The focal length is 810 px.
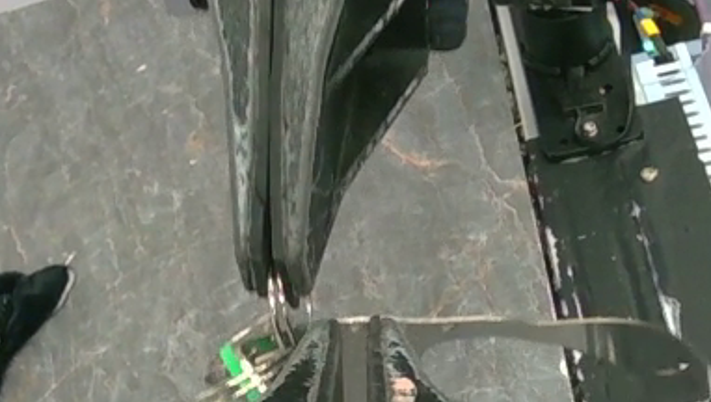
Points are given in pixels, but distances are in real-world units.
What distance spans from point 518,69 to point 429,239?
0.517ft

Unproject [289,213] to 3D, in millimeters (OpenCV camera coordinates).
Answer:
(-12, 2, 146)

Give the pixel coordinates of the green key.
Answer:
(246, 367)

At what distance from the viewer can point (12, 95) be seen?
80.4 cm

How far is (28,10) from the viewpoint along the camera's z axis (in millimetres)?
880

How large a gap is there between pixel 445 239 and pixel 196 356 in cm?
19.6

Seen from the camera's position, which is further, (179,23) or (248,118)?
(179,23)

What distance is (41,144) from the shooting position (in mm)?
750

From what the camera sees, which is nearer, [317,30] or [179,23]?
[317,30]

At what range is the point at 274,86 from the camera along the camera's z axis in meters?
0.15

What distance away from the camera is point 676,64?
0.59 metres

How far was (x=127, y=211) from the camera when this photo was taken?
669 millimetres

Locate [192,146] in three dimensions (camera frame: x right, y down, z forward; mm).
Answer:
(-139, -46, 690)

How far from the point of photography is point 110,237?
2.160ft

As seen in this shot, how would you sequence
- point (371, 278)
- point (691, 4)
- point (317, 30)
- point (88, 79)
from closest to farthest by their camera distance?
point (317, 30), point (371, 278), point (691, 4), point (88, 79)

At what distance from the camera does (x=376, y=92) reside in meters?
0.19

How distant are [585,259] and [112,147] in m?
0.42

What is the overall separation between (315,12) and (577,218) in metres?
0.43
